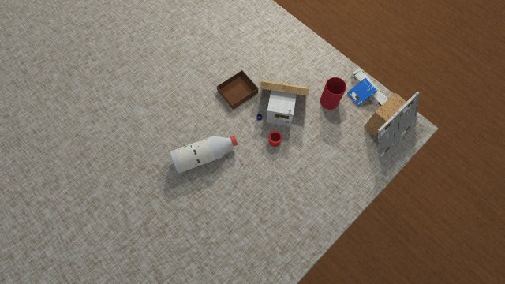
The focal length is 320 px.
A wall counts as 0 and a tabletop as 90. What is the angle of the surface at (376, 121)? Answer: About 0 deg
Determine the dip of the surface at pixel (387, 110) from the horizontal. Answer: About 0 deg
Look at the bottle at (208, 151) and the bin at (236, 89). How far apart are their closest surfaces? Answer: About 10 centimeters
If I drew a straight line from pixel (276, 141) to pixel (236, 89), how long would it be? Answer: About 23 centimeters
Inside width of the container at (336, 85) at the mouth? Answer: About 6 centimeters
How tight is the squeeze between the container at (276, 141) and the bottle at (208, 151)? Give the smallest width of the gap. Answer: About 9 centimeters
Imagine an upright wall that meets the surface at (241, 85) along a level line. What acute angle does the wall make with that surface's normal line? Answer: About 0 deg
